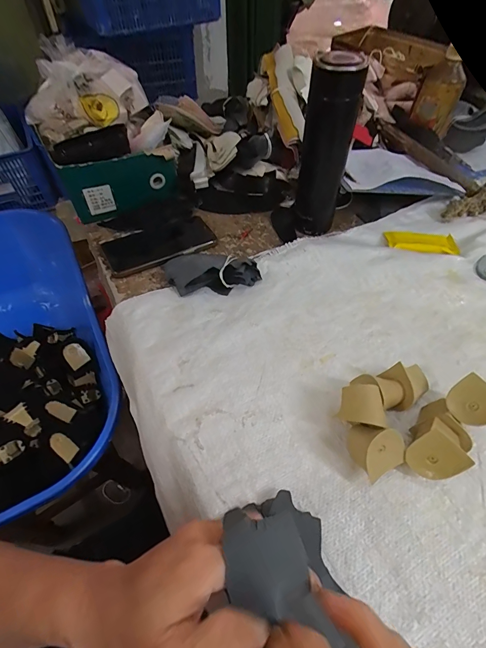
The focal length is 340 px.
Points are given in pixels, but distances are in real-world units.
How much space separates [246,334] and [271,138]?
15.52 inches

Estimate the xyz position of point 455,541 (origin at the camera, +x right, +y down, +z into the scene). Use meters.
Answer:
(0.184, 0.188, 0.292)

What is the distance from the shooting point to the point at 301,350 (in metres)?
0.41

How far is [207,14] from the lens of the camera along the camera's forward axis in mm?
2090

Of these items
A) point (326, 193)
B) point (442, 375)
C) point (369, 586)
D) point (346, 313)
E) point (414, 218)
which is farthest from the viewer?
point (414, 218)

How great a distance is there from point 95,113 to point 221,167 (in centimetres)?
22.5

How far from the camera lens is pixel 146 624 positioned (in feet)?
0.57

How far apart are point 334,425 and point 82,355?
394mm

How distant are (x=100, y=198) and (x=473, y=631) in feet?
2.13

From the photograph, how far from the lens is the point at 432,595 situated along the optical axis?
0.884 ft

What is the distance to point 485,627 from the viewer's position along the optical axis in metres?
0.26

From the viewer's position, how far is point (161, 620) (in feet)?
0.57

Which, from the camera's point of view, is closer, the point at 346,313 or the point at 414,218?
the point at 346,313

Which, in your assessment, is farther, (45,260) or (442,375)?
(45,260)

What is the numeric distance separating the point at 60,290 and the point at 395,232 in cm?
71.8

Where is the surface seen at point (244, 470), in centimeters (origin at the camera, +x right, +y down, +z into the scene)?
(0.1, 13.9, 32.3)

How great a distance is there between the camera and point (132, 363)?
0.41 m

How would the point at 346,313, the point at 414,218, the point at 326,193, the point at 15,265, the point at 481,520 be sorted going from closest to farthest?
1. the point at 481,520
2. the point at 346,313
3. the point at 326,193
4. the point at 414,218
5. the point at 15,265

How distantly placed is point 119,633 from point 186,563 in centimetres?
4.7

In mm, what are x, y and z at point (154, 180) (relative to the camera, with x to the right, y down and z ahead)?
(-148, -239, 564)

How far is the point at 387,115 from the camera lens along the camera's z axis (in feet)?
2.21

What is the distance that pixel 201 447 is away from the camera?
13.20 inches
